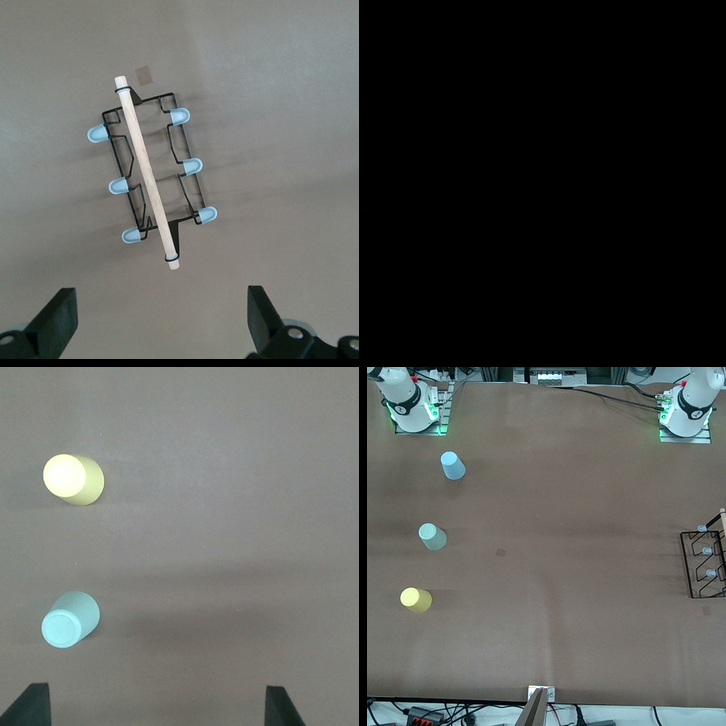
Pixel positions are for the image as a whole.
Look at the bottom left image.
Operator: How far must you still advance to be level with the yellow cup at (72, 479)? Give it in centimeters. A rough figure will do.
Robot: Still 34 cm.
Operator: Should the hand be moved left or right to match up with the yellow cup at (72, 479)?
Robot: It's left for the yellow cup at (72, 479).
